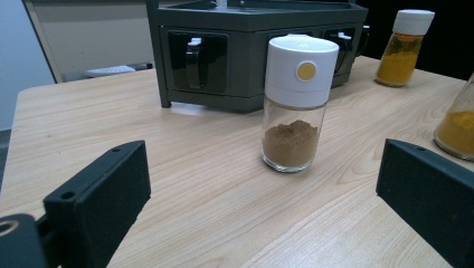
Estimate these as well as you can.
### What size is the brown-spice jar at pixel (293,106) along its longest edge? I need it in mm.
140

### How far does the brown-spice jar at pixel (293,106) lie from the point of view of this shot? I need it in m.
0.228

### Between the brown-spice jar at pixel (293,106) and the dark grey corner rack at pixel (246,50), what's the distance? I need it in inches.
6.0

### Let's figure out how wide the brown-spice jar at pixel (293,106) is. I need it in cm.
6.1

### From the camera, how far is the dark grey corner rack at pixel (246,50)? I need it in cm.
34.2

